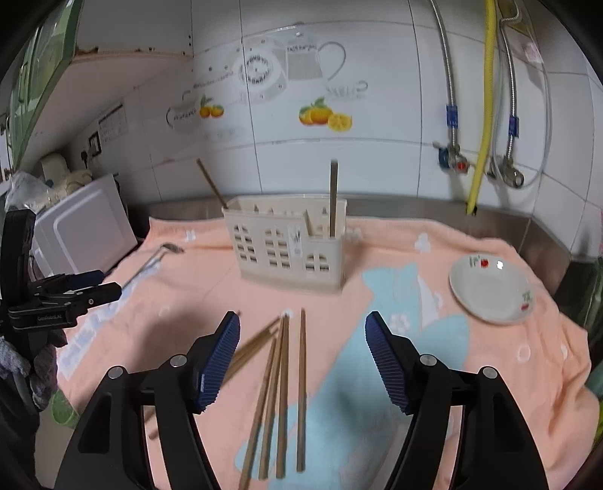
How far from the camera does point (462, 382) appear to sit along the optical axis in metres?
0.061

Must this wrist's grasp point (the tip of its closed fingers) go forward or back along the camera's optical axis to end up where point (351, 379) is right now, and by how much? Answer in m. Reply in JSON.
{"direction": "forward", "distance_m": 0.122}

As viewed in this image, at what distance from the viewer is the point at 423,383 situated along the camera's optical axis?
65mm

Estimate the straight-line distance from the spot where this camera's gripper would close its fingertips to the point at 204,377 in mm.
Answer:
70

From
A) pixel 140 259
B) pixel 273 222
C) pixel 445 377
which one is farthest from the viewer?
pixel 140 259

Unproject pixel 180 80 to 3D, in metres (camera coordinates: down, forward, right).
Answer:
(-0.401, 0.362, -0.276)

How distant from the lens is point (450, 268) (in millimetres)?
386

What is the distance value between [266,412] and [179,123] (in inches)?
23.23

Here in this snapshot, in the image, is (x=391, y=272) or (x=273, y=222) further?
(x=391, y=272)

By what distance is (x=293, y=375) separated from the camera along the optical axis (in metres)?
0.264

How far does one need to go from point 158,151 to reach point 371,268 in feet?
1.947

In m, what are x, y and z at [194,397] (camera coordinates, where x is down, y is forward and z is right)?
(0.046, 0.060, -0.035)

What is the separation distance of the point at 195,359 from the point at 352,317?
11.49 inches

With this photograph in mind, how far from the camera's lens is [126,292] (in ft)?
1.314

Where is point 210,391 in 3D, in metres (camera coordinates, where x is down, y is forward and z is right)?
(0.050, 0.071, -0.034)

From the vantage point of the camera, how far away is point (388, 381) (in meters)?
0.080

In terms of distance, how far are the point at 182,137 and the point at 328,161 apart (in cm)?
35.2

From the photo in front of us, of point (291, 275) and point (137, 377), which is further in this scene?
point (291, 275)

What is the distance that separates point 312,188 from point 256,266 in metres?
0.198

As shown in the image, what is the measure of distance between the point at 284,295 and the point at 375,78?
0.420m

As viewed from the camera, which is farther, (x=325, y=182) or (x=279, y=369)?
(x=325, y=182)

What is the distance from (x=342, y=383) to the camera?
0.248m

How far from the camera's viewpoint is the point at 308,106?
36.7cm

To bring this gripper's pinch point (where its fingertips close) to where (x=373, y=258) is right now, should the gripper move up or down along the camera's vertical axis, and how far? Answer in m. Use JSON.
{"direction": "up", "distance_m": 0.033}

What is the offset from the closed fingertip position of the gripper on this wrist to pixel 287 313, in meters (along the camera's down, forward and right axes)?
(0.052, 0.225, -0.022)

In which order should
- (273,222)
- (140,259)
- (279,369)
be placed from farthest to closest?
(140,259)
(273,222)
(279,369)

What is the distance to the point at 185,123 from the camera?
1.400 ft
